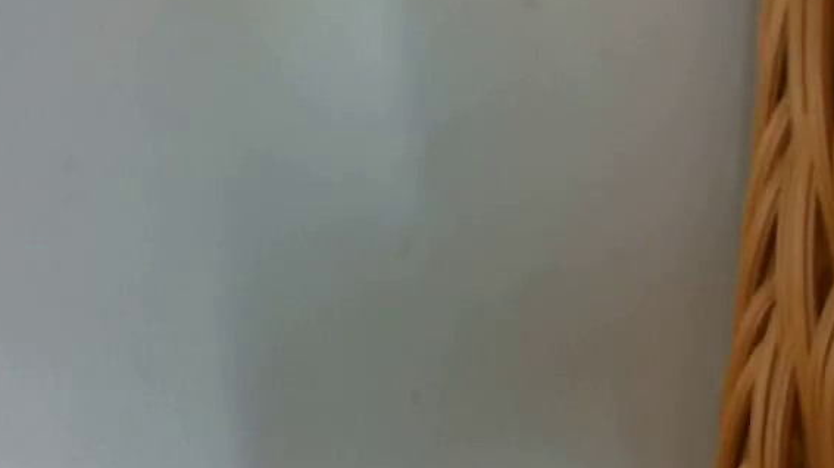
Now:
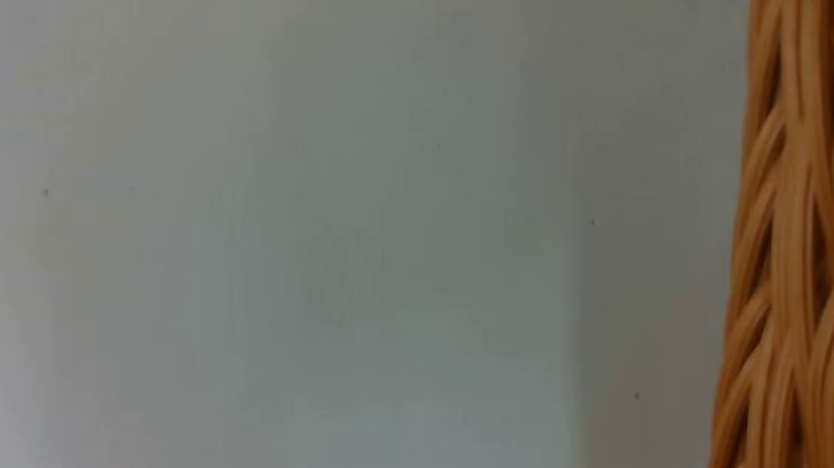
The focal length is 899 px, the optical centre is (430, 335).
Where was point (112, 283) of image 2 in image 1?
out of view
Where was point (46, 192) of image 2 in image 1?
out of view
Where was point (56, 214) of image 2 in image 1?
out of view
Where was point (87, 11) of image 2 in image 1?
out of view
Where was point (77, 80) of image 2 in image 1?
out of view
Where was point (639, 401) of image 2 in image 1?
out of view
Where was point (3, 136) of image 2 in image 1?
out of view
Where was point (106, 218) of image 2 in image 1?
out of view
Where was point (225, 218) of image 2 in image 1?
out of view
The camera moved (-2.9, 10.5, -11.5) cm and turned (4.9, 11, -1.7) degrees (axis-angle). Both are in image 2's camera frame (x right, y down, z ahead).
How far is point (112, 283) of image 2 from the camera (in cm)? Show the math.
Same point in image 1: out of view, so can't triangulate
Depth by eye: about 21.9 cm
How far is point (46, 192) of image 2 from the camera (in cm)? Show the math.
Same point in image 1: out of view, so can't triangulate
Depth by eye: about 21.1 cm
